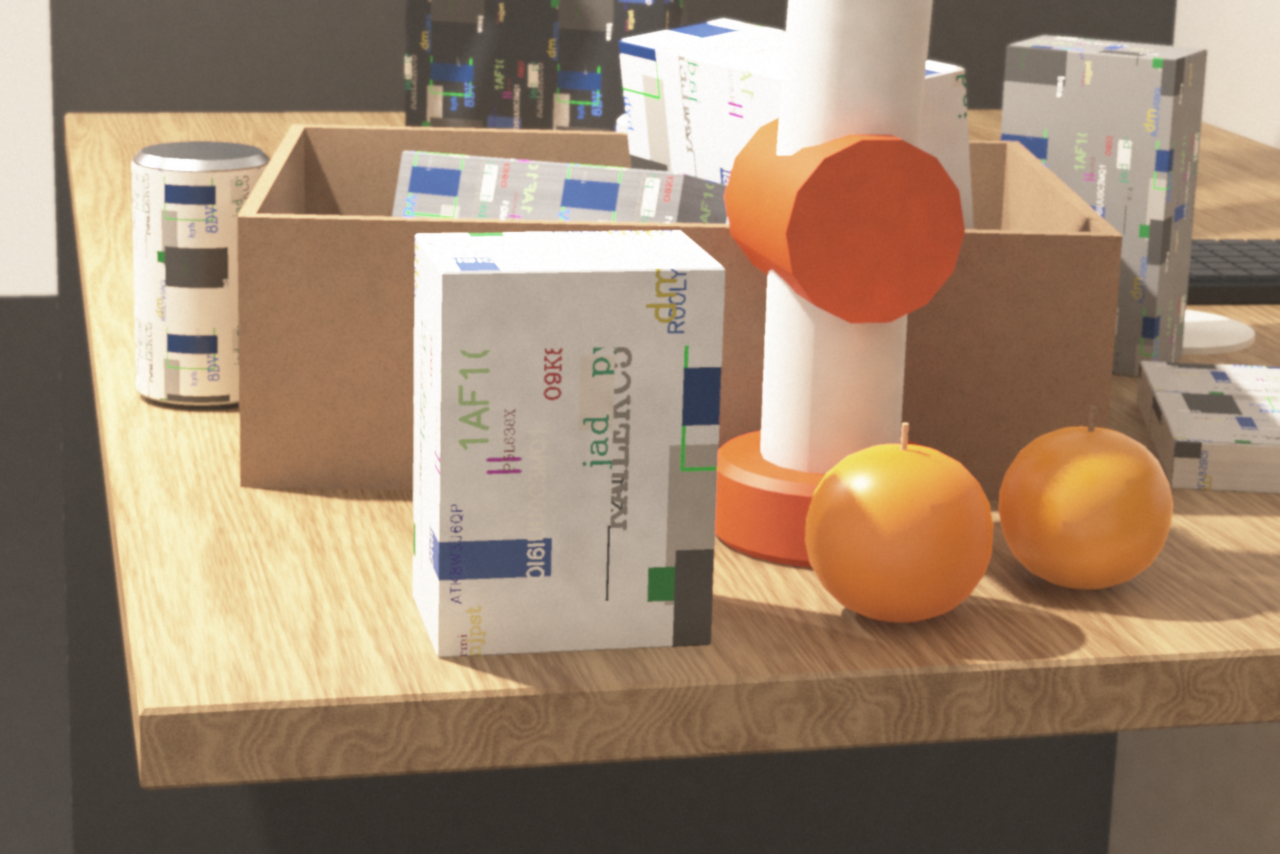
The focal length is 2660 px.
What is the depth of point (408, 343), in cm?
114.8
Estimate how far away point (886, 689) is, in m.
0.964
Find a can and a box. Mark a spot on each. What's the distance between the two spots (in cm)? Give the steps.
Can: at (189, 269), depth ≈ 126.3 cm
Box: at (565, 440), depth ≈ 94.9 cm
Offset in the image plane ≈ 20.4 cm
Depth offset = 126.3 - 94.9 = 31.4 cm
Total distance = √(offset in the image plane² + depth offset²) = √(20.4² + 31.4²) = 37.4 cm
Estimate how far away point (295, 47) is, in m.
2.213
